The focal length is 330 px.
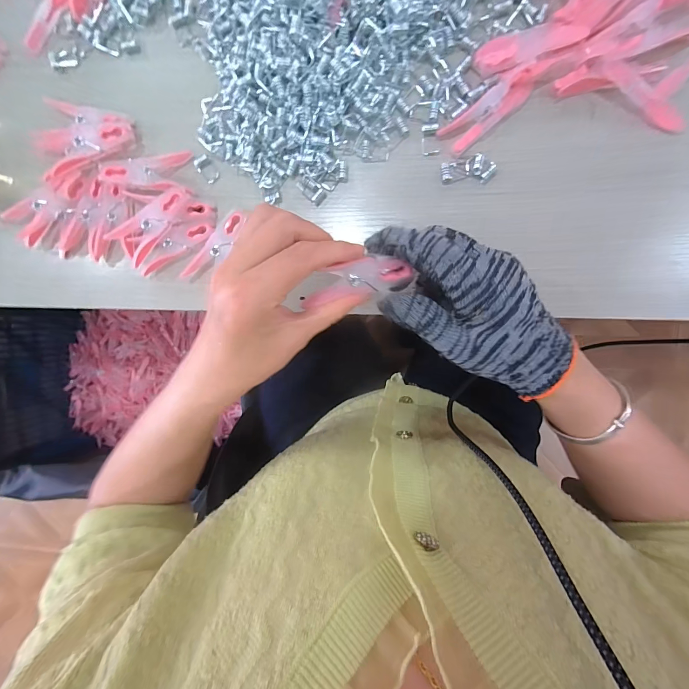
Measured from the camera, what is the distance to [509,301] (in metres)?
0.197

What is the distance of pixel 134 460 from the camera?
27.9 cm

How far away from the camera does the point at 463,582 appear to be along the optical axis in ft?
0.525

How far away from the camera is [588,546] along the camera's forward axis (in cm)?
18.5

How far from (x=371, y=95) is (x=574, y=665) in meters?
0.370

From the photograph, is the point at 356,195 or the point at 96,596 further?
the point at 356,195

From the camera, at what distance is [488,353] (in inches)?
8.15

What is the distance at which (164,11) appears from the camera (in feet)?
0.969

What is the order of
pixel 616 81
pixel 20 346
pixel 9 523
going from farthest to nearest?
pixel 9 523, pixel 20 346, pixel 616 81

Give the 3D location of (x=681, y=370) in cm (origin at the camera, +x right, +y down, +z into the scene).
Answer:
(98.8, 7.6, 94.2)

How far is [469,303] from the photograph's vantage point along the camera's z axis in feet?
0.645

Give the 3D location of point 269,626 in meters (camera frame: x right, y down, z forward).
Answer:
(-0.035, 0.134, 0.154)

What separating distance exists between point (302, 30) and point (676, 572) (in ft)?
1.466

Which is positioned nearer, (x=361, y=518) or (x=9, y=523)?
(x=361, y=518)

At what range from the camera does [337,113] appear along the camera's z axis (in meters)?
0.275

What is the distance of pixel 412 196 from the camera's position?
291 mm

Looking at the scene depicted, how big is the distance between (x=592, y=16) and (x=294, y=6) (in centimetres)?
22.1

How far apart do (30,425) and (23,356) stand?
0.607 ft

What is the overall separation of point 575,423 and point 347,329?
0.368 metres

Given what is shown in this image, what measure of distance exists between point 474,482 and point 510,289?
12.8 centimetres

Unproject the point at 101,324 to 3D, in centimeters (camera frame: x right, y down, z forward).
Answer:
(-68.4, -5.5, 95.3)

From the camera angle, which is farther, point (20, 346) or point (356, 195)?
point (20, 346)

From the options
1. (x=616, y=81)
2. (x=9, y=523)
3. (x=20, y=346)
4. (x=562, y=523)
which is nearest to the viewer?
(x=562, y=523)
